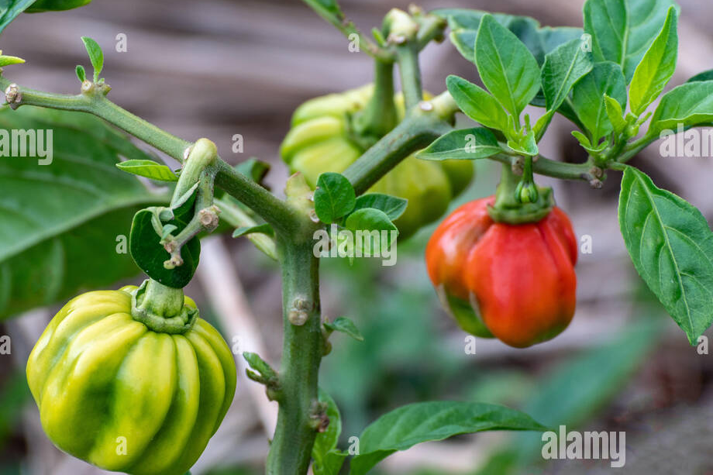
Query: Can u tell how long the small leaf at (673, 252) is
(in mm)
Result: 40 millimeters
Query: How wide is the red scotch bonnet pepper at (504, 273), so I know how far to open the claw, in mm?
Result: 38 millimeters
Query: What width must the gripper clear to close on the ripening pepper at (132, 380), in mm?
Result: 46 millimeters
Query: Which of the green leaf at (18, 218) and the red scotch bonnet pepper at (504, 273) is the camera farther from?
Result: the green leaf
